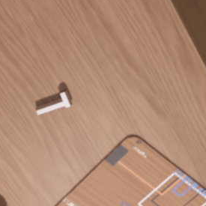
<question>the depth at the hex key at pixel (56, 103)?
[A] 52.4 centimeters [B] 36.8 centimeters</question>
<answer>B</answer>
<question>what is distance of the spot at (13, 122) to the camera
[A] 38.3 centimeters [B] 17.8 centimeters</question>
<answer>A</answer>
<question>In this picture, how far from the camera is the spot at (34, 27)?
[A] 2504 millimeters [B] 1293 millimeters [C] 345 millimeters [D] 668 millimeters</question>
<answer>C</answer>
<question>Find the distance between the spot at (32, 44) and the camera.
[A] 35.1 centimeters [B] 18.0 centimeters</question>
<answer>A</answer>
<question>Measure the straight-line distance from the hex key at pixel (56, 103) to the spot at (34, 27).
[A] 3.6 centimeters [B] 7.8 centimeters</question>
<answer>B</answer>
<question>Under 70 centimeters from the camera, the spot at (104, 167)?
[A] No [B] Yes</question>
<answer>B</answer>
